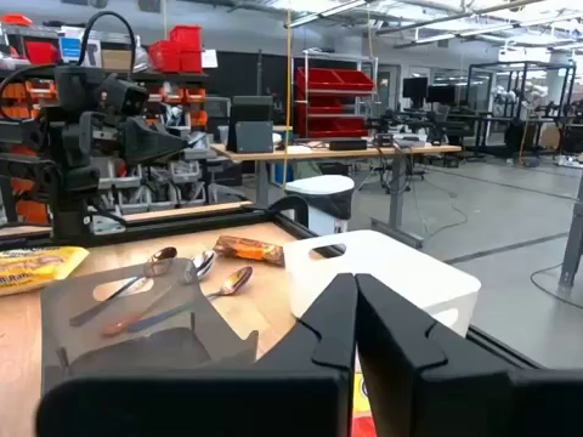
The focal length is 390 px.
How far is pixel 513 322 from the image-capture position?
201.7cm

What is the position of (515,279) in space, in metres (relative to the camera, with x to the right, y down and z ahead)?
(1.494, 0.408, 2.509)

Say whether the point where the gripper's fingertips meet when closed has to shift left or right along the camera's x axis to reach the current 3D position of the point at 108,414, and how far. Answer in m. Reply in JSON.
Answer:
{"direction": "left", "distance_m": 0.034}

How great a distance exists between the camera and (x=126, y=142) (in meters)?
0.552

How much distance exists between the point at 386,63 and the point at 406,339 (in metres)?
5.880

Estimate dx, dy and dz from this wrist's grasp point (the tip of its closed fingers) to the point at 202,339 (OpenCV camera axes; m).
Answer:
(-0.107, 0.103, 0.292)

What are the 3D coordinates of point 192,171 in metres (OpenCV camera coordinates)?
(-0.645, -0.308, 2.619)

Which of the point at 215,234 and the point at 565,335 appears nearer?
the point at 215,234

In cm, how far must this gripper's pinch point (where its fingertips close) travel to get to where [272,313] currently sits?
35.6

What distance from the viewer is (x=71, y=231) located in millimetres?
678

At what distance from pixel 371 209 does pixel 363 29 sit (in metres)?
2.843

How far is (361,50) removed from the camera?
17.656ft

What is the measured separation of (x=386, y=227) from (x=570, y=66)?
3.981 meters

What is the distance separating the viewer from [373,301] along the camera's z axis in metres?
0.084

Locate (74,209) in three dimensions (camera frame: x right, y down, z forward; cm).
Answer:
(-35.9, -1.5, 66.9)

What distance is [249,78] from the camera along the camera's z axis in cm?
453.7

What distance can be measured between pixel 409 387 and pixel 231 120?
243.7 centimetres

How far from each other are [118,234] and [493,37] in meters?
6.324

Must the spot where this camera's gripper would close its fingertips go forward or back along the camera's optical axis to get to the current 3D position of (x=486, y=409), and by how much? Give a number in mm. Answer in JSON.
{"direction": "back", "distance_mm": 70}

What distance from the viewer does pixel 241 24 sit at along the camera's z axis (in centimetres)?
491.2

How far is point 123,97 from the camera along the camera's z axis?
1.842ft

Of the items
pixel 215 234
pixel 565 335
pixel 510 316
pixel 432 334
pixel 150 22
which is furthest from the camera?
pixel 150 22

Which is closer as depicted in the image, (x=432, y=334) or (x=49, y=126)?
(x=432, y=334)

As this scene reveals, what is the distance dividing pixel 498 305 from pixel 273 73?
3493mm

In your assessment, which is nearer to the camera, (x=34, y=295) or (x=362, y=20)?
(x=34, y=295)

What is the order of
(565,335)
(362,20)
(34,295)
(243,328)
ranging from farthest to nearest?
(362,20), (565,335), (34,295), (243,328)

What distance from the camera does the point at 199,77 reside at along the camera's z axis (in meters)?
2.718
